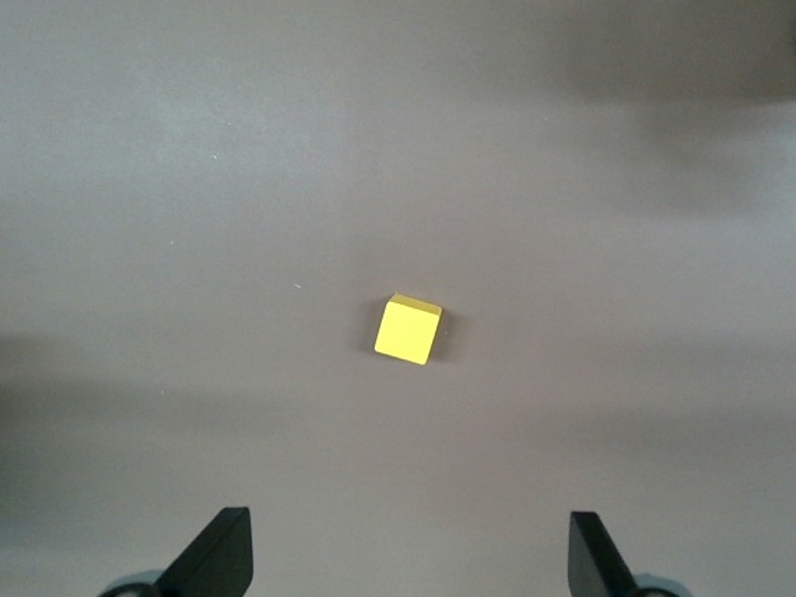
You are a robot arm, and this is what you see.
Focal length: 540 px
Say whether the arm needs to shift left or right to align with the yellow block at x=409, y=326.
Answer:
Looks like left.
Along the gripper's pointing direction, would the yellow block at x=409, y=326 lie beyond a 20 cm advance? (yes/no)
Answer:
Yes
